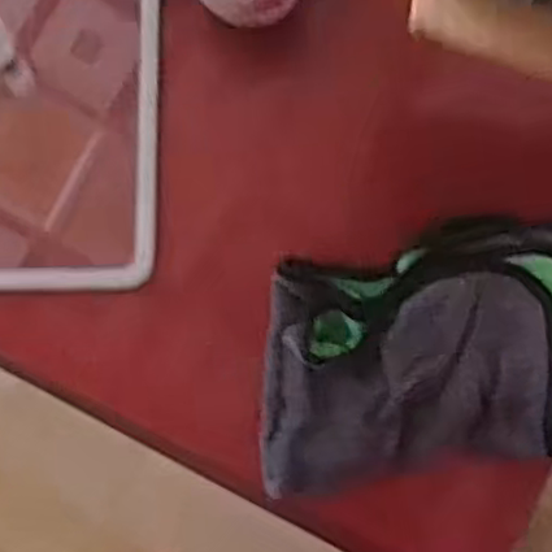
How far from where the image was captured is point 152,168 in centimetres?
53.6

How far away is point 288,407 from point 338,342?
48mm

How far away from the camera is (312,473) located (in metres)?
0.48

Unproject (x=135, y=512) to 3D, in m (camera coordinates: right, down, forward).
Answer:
(-0.211, 0.359, 1.282)

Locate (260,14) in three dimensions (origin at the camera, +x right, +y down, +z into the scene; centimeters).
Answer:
(-0.9, -16.2, 54.2)

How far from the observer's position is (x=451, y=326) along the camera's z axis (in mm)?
489

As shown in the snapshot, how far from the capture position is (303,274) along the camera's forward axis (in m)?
0.52

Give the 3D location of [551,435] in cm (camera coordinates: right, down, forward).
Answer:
(16.1, 9.3, 48.1)

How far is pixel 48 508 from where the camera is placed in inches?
51.83

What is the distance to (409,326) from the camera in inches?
19.06

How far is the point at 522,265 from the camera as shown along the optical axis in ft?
1.65

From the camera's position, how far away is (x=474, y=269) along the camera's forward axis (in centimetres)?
50.3

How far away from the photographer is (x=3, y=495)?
1325 mm
